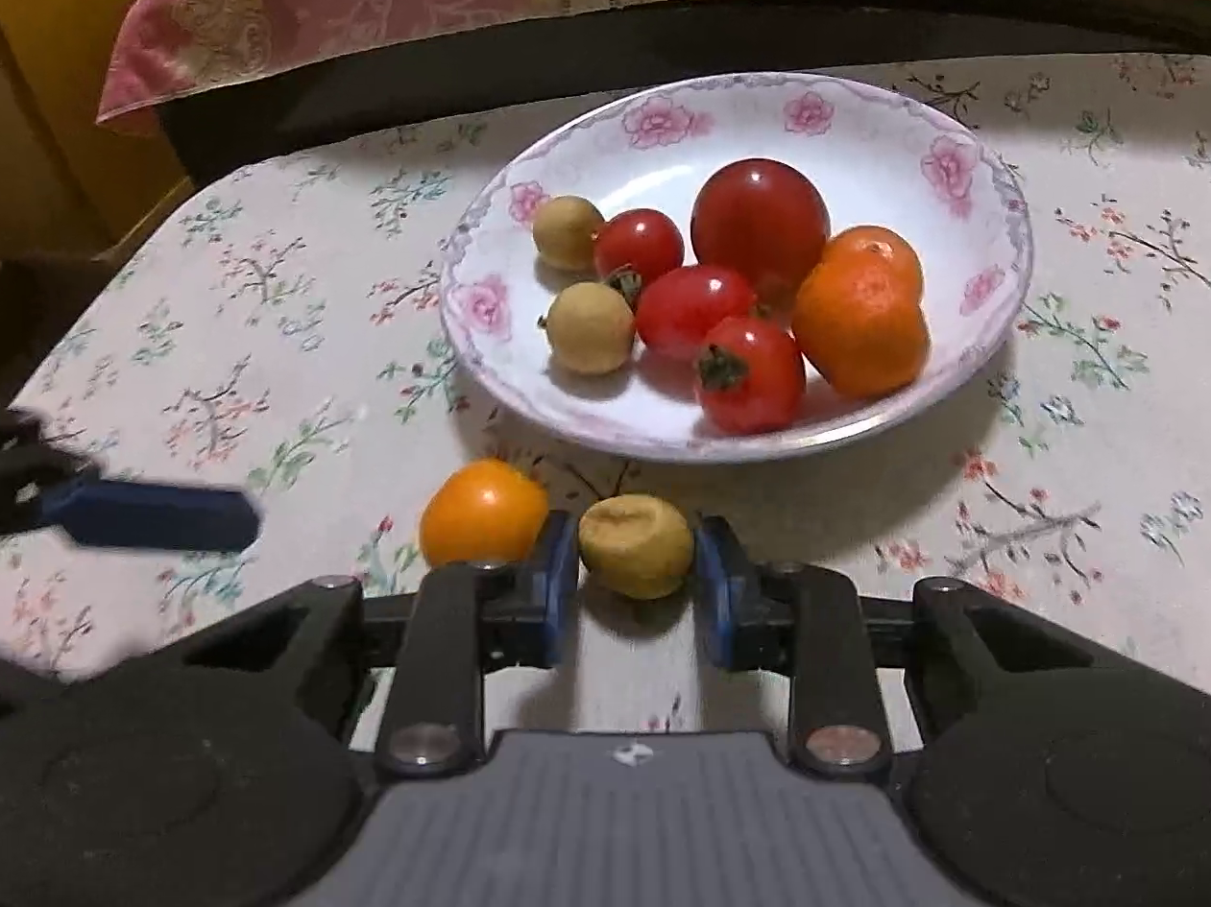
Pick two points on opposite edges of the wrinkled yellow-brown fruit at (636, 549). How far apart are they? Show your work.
Actual size ~ 2.3 cm
Edges: (636, 493), (636, 601)
Size in pixels = 601 - 493 = 108 px
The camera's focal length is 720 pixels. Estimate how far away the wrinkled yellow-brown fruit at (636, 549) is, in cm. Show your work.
Depth = focal length * actual size / size in pixels = 720 * 2.3 / 108 = 15.3 cm
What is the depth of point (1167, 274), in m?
0.199
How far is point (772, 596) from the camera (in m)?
0.106
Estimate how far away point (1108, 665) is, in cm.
6.1
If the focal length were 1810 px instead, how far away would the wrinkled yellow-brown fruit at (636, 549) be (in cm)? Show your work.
Depth = focal length * actual size / size in pixels = 1810 * 2.3 / 108 = 38.5 cm
